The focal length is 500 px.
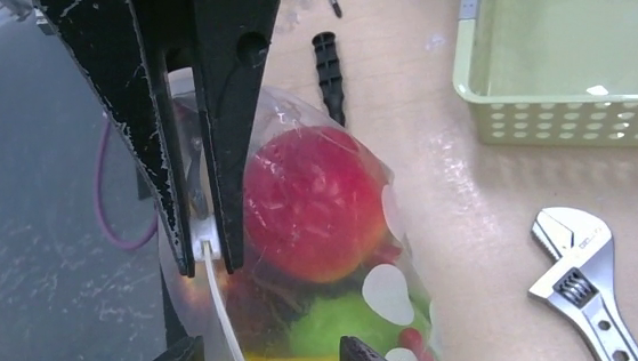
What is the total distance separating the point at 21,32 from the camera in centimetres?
68.5

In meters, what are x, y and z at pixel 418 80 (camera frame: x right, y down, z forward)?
(0.086, -0.087, 0.452)

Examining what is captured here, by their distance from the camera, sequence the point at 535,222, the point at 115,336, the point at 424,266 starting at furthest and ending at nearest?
1. the point at 115,336
2. the point at 424,266
3. the point at 535,222

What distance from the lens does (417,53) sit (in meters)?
0.463

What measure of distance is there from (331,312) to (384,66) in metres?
0.307

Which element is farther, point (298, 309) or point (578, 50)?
point (578, 50)

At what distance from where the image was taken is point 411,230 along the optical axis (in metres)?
0.402

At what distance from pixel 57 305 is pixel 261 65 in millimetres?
469

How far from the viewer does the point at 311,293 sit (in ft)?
0.695

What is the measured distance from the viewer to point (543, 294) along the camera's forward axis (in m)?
0.340

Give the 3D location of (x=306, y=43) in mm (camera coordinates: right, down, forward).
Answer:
(-14, -136, 511)

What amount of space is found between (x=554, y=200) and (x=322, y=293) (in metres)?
0.237

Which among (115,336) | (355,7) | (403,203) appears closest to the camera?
(403,203)

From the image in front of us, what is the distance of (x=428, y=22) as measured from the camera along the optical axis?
18.56 inches

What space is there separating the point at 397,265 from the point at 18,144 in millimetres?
559

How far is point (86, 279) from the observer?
1.585 feet

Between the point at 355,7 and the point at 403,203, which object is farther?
the point at 355,7

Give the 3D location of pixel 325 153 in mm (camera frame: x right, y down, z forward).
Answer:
(3, -12, 231)

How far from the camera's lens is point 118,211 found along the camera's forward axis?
502mm

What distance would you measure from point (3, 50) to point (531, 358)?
2.474 feet

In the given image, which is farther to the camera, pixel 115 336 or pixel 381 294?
pixel 115 336

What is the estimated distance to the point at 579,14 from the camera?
1.391 ft

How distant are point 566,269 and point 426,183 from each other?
0.397ft
